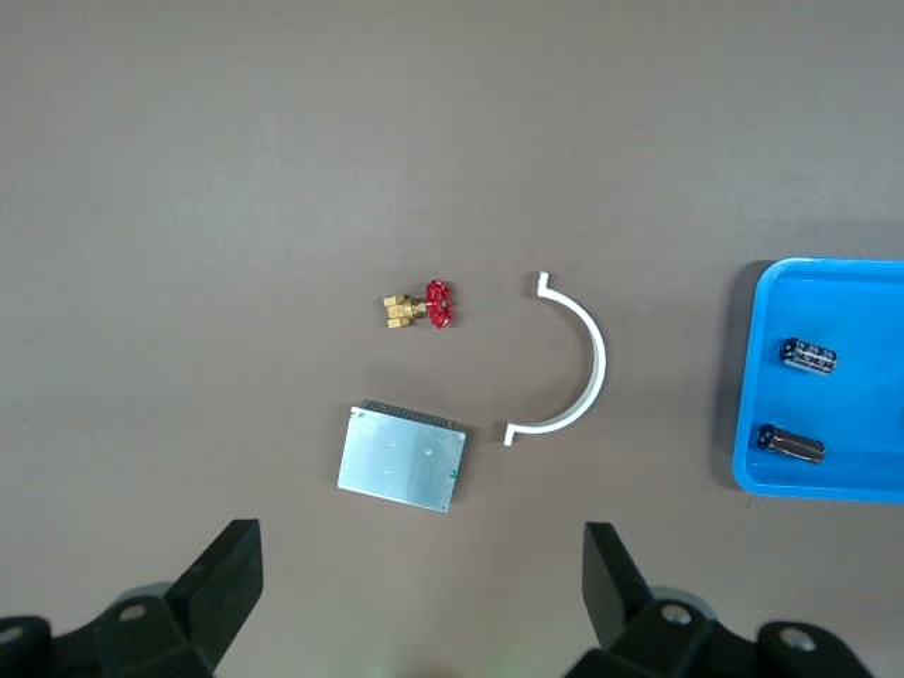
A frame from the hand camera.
<question>Would a leftward swipe starting at the dark brown cylindrical electrolytic capacitor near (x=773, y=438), as seen by the camera, head toward the red-handled brass valve?
Options: no | yes</question>
<answer>yes</answer>
<question>Where, right or left, would the dark brown cylindrical electrolytic capacitor be in a left-right mirrored copy of the picture?
Options: right | left</question>
<answer>left</answer>
<question>If you read the image row by row starting at the bottom edge, which of the dark brown cylindrical electrolytic capacitor or the red-handled brass valve comes up first?
Options: the red-handled brass valve | the dark brown cylindrical electrolytic capacitor</question>
<answer>the dark brown cylindrical electrolytic capacitor</answer>
